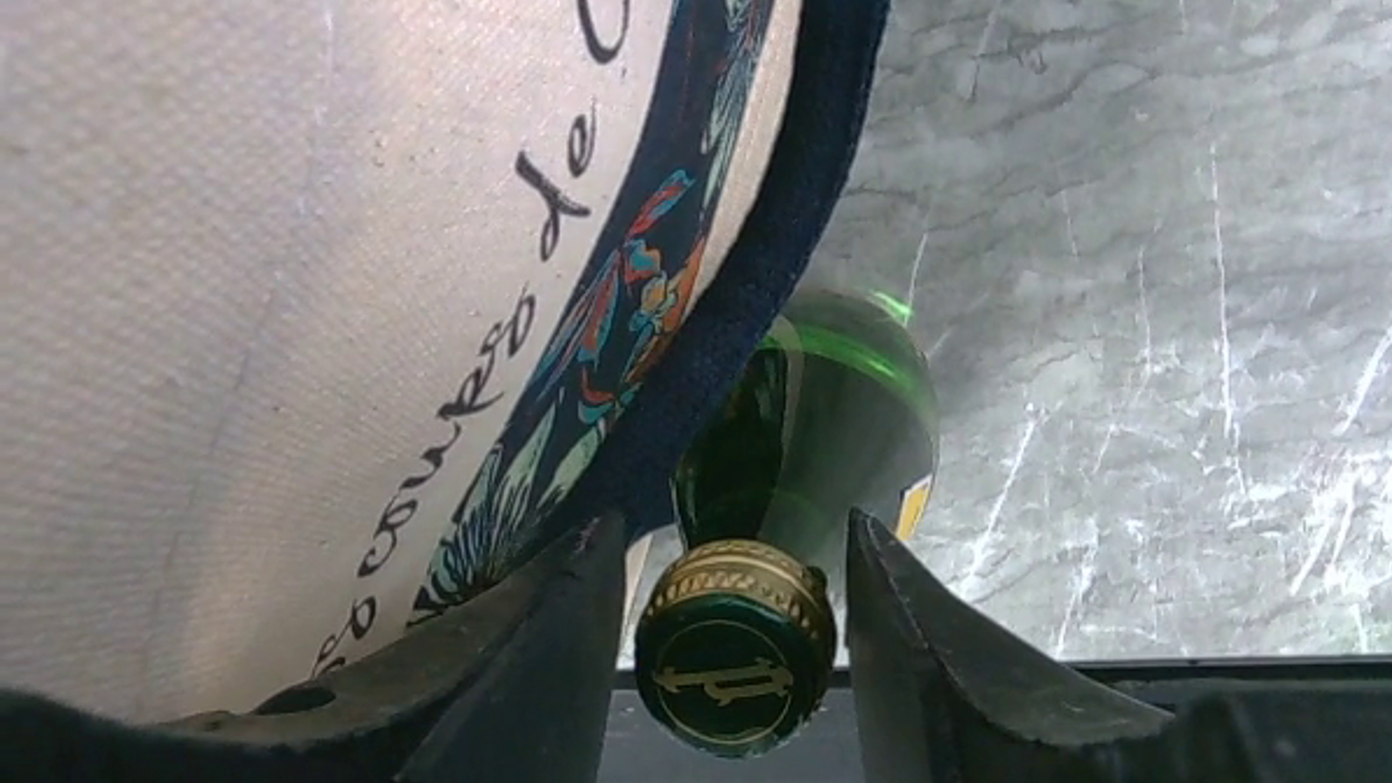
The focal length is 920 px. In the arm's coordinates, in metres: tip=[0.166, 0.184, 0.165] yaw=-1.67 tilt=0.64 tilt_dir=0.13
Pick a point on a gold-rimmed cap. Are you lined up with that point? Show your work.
Gold-rimmed cap: at (735, 651)
Going straight down, the gripper lands at: (730, 536)
Gap right in the picture ≈ 0.007 m
Gap up in the picture ≈ -0.005 m
Picture right, in the arm's axes = (cos(yaw), sin(yaw)) = (cos(-1.67), sin(-1.67)) = (-0.099, -0.995)
Picture up, in the arm's axes = (-sin(yaw), cos(yaw)) = (0.995, -0.099)
Move = gap right · picture right + gap up · picture up = 0.007 · (-0.099, -0.995) + (-0.005) · (0.995, -0.099) = (-0.006, -0.006) m
Target = tip + move = (0.166, 0.184) + (-0.006, -0.006) = (0.160, 0.178) m
Length of the move = √((-0.006)² + (-0.006)²) = 0.008 m
Lined up (within 0.02 m)? 0.008 < 0.02, so yes
